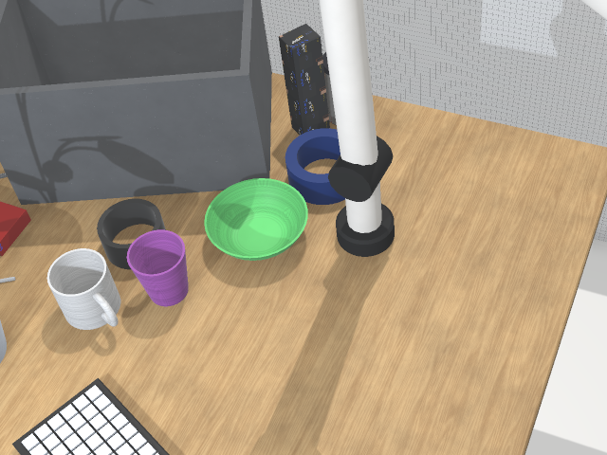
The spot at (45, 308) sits one hundred thirty-one centimetres from the camera.
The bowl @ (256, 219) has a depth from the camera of one hundred thirty-seven centimetres.
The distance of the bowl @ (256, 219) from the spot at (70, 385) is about thirty-five centimetres.
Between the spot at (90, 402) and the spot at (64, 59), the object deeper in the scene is the spot at (64, 59).
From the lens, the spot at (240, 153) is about one hundred thirty-six centimetres away.
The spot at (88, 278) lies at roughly one hundred thirty-two centimetres from the camera.
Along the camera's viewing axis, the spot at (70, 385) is one hundred twenty-three centimetres out.
